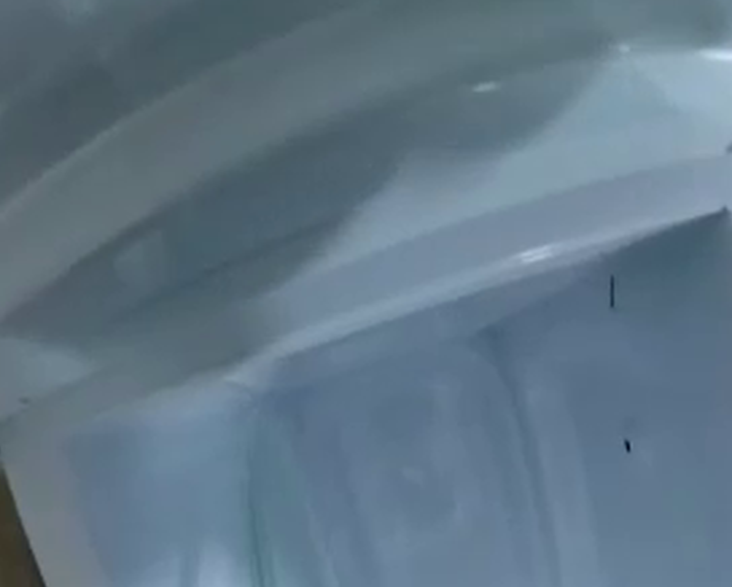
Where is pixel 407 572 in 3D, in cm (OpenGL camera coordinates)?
(4.1, -21.4, -27.2)

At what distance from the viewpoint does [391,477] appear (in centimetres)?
28.4

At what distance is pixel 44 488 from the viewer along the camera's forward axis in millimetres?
84

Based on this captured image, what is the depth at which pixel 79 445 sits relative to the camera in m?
0.090

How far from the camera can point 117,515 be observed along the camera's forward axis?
0.093 meters

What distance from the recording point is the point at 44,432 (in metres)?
0.086

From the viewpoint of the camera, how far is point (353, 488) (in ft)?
0.915

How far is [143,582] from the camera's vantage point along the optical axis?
9.7cm

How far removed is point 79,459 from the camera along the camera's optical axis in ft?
0.294

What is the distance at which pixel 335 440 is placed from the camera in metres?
0.280
